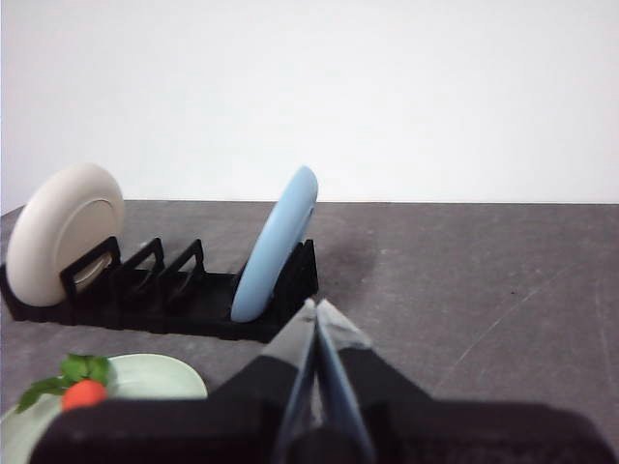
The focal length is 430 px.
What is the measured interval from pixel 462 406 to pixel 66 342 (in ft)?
1.934

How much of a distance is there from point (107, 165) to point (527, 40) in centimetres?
82.3

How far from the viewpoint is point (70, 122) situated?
2.977 ft

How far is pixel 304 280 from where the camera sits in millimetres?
539

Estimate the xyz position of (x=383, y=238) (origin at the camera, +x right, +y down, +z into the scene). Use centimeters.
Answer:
(10.6, 1.2, 69.7)

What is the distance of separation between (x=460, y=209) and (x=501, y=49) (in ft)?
0.850

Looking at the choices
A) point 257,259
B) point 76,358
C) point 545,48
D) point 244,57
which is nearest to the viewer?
point 257,259

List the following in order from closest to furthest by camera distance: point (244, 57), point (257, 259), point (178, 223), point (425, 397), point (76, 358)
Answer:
point (425, 397) → point (257, 259) → point (76, 358) → point (244, 57) → point (178, 223)

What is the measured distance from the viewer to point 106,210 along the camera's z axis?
1.937ft

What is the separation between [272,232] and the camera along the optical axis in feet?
1.351

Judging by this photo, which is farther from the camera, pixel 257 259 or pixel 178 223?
pixel 178 223

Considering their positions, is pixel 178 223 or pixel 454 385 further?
pixel 178 223

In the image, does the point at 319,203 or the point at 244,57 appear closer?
the point at 244,57

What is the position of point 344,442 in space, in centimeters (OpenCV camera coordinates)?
(0.5, 3.8, 7.9)

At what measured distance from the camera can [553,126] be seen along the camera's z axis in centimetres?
70.1

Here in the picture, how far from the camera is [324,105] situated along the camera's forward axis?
2.541 feet

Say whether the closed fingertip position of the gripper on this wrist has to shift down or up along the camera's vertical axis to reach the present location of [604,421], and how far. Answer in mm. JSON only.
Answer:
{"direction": "down", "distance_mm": 136}

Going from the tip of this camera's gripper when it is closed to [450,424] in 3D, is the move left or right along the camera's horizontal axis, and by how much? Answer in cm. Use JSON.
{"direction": "right", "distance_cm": 1.7}

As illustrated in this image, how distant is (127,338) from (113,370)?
73 mm

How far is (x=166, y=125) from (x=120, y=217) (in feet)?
0.975

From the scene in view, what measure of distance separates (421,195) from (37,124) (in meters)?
0.809

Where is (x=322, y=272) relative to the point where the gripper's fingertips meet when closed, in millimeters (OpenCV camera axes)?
(8, 34, 492)

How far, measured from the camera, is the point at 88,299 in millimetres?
587

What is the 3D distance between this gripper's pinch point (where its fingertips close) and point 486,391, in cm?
34.1

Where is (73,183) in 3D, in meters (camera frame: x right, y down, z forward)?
(-0.287, -0.056, 0.518)

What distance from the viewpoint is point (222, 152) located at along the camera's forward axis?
85.9 cm

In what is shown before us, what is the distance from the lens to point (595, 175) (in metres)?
0.718
